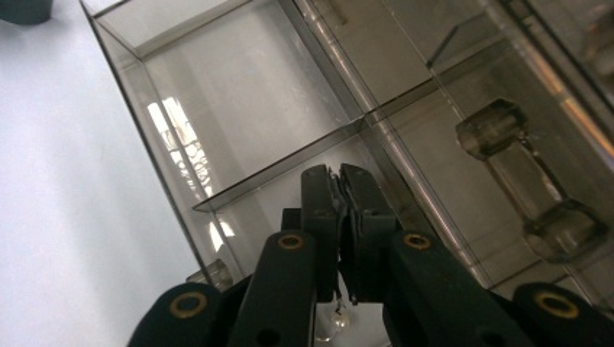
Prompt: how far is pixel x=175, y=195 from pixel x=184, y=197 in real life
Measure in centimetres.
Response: 0.4 centimetres

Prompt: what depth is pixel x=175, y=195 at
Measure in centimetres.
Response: 12.2 centimetres

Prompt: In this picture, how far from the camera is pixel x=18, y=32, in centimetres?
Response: 13.6 centimetres

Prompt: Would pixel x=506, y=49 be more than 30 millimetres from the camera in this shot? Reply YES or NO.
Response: YES

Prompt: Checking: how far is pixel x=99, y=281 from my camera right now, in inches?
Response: 4.6 inches

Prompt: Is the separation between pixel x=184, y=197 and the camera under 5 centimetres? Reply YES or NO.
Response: NO

